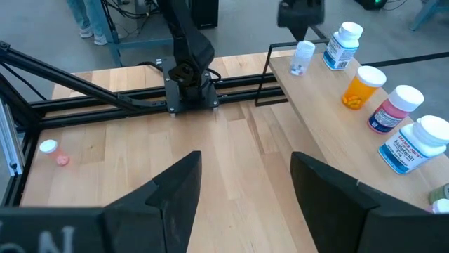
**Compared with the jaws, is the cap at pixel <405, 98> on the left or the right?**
Right.

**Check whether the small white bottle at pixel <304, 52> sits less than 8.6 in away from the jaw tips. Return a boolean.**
False

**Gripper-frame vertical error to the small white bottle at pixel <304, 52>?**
Up by 3.4 cm.

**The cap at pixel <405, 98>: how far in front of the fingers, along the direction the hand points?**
21.8 cm.

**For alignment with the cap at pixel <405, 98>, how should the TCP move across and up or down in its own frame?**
Right by 24.9 cm and down by 2.1 cm.

